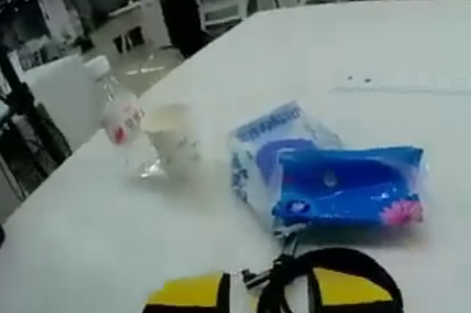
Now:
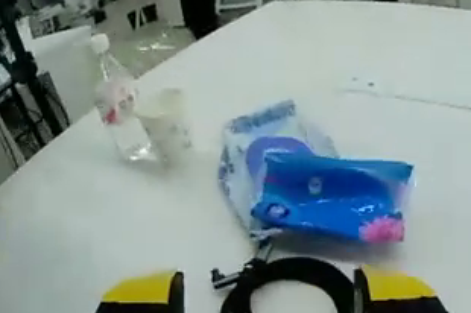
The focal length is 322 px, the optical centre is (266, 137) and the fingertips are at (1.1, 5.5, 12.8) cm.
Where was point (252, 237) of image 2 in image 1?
[277, 235]
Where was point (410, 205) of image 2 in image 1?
[425, 187]
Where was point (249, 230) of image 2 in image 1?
[273, 228]
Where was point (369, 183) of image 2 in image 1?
[382, 170]
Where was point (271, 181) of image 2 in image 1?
[288, 180]
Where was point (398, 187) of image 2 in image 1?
[411, 171]
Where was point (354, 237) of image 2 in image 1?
[376, 223]
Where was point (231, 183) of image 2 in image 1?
[247, 187]
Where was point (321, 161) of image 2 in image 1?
[334, 155]
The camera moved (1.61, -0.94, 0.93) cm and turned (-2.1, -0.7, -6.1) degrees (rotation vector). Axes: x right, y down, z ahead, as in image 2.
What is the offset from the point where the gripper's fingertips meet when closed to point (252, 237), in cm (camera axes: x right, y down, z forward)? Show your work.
In image 1: (277, 235)
Lens distortion: small
Corrected for the turn = (277, 235) rotated by (2.1, 0.7, 6.1) degrees = (271, 223)
Parallax in x = 271 - 252 = 19 px
Pixels from centre = 271 - 266 = 5 px
Depth = (focal length * move right - pixels from centre * move ahead) / parallax = (322 * 1.61 - 5 * 0.93) / 19 = (518.42 - 4.65) / 19 = 513.77 / 19 = 27.0 cm
Right of the camera: about -1.2 cm
Down from the camera: about 8.7 cm
Offset = (right, down, depth) - fingertips = (-1.2, 8.7, 27.0) - (1.1, 5.5, 12.8) = (-2.3, 3.2, 14.2) cm
Between the fingers? no
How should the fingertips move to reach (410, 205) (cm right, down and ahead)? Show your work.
In image 1: (425, 187)
Lens distortion: significant, but it mostly cancels in the depth
Corrected for the turn = (425, 187) rotated by (2.1, 0.7, 6.1) degrees = (423, 192)
Parallax in x = 423 - 410 = 13 px
Pixels from centre = 423 - 266 = 157 px
Depth = (focal length * move right - pixels from centre * move ahead) / parallax = (322 * 1.61 - 157 * 0.93) / 13 = (518.42 - 146.01) / 13 = 372.41 / 13 = 28.6 cm
Right of the camera: about 14.0 cm
Down from the camera: about 6.6 cm
Offset = (right, down, depth) - fingertips = (14.0, 6.6, 28.6) - (1.1, 5.5, 12.8) = (12.9, 1.1, 15.8) cm
Between the fingers? no
